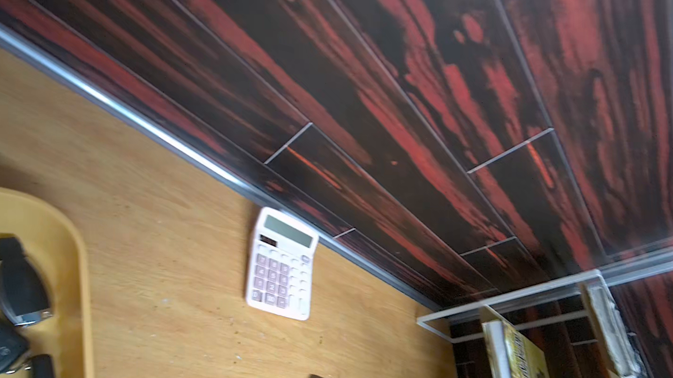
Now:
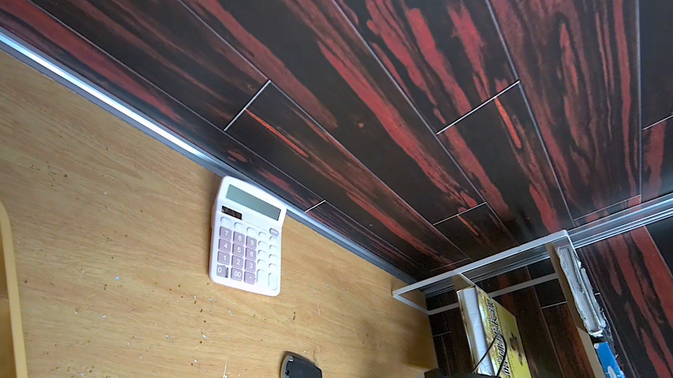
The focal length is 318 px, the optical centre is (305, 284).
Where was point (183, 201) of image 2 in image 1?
[225, 229]
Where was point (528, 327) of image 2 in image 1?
[556, 363]
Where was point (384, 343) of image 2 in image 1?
[406, 370]
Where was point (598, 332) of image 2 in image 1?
[631, 377]
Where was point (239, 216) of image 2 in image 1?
[275, 244]
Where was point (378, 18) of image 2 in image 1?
[416, 72]
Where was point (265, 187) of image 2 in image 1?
[299, 215]
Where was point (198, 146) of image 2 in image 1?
[241, 177]
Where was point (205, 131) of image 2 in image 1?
[248, 164]
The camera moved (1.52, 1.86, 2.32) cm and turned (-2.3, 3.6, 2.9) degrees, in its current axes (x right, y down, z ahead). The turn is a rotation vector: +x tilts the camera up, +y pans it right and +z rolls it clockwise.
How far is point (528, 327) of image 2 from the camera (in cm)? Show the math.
Match in image 1: (556, 363)
Lens distortion: small
With the camera's turn undone = (556, 363) rotated by (2.3, -3.6, -2.9) degrees = (526, 335)
Parallax in y = 335 - 327 = 8 px, too small to triangulate
Depth: about 78.8 cm
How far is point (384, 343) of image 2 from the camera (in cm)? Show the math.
Match in image 1: (406, 370)
Lens distortion: small
With the camera's turn undone = (406, 370) rotated by (2.3, -3.6, -2.9) degrees = (387, 350)
Parallax in y = 350 - 343 = 7 px, too small to triangulate
Depth: about 71.5 cm
